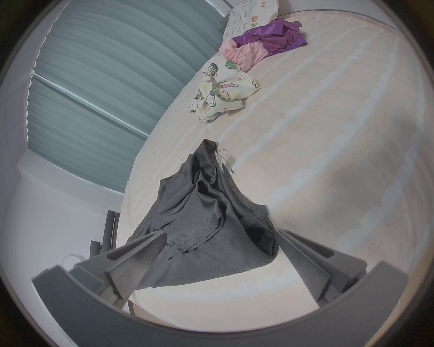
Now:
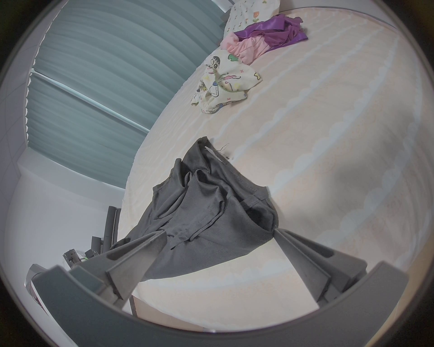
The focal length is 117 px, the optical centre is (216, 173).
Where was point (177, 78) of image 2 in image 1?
[177, 84]
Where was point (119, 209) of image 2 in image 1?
[118, 214]
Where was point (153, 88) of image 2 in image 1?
[153, 93]
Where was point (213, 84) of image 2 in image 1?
[210, 93]
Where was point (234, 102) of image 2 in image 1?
[231, 111]
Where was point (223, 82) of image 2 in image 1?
[221, 91]
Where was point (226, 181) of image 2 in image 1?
[226, 195]
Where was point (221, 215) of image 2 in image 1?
[220, 230]
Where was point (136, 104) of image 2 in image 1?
[136, 109]
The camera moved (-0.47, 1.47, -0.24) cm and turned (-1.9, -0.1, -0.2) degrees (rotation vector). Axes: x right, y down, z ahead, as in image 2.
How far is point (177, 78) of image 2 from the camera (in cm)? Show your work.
In image 1: (177, 84)
Lens distortion: too large to triangulate
Depth by eye ~ 111.4 cm
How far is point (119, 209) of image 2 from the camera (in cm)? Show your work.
In image 1: (118, 214)
Lens distortion: too large to triangulate
Depth by eye ~ 179.0 cm
